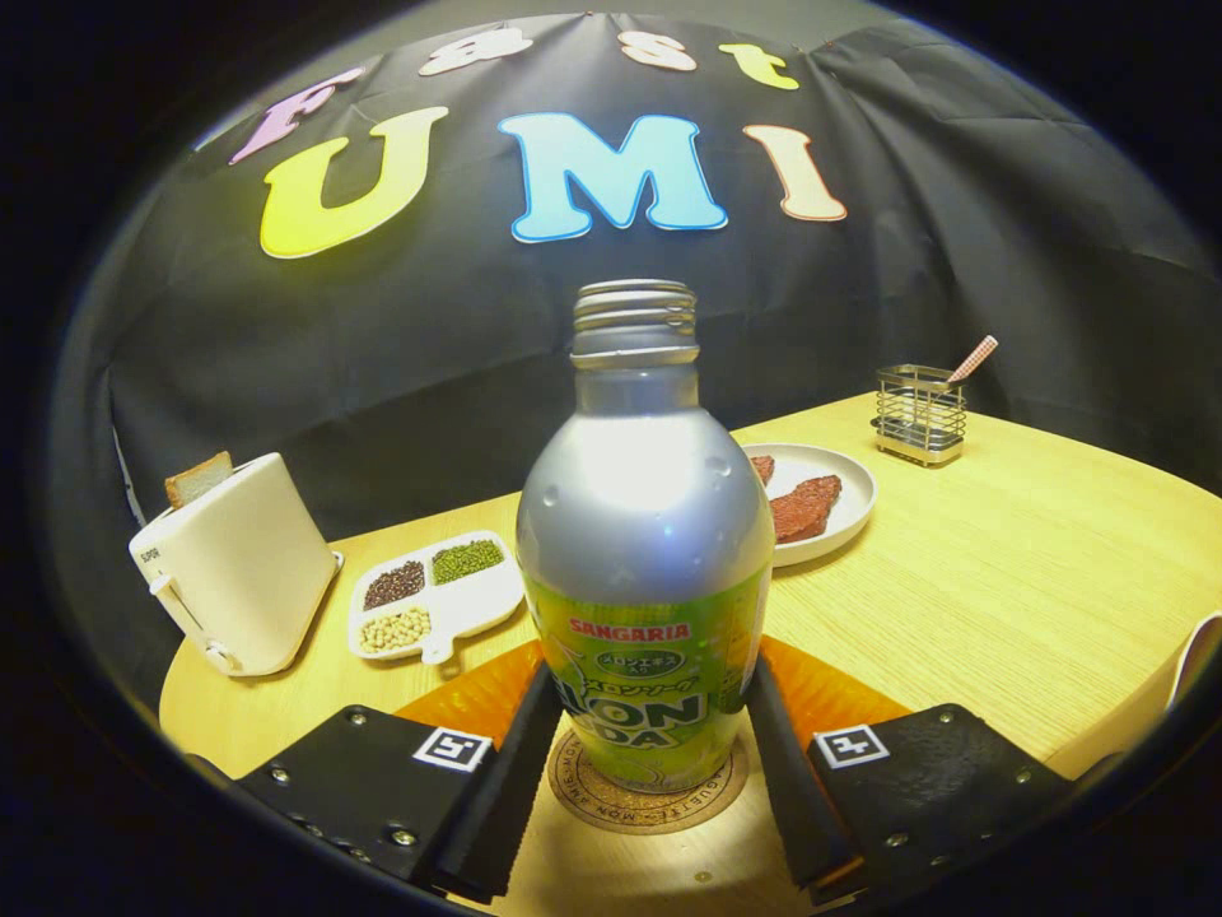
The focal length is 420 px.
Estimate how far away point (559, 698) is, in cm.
11.3
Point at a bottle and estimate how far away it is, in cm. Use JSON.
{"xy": [647, 520], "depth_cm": 7.8}
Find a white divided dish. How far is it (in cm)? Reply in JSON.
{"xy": [471, 603], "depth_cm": 27.3}
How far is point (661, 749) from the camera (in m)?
0.10
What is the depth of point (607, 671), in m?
0.09
